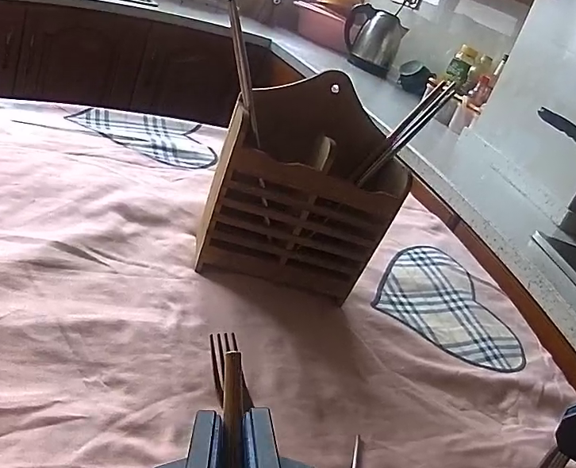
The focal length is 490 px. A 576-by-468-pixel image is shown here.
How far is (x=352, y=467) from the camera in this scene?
291mm

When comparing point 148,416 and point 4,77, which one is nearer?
point 148,416

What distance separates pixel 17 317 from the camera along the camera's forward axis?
28.1 cm

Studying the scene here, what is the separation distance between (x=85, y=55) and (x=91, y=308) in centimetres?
117.5

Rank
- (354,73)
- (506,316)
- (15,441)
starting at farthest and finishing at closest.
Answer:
(354,73), (506,316), (15,441)

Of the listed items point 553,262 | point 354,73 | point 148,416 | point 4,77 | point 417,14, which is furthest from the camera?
point 417,14

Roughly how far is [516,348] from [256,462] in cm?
49.7

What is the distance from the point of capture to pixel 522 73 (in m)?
1.02

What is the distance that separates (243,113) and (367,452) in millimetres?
257

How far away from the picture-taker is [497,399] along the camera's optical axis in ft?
1.37

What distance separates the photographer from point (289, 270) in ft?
1.39

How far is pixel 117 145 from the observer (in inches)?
21.59

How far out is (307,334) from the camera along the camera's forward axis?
1.280 feet

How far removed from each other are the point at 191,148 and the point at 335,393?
14.86 inches

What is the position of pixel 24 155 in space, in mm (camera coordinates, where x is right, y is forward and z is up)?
(-269, 453, 89)

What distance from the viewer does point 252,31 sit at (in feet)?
4.80

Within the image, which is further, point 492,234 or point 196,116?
point 196,116

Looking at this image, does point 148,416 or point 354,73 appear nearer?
point 148,416

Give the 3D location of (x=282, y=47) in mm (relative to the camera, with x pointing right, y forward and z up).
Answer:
(-4, 1373, 551)

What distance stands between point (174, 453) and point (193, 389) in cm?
5.4

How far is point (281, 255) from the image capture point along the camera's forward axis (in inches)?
16.36

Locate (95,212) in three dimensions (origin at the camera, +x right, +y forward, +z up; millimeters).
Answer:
(-170, 414, 22)

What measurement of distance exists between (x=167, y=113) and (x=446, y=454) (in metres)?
1.34
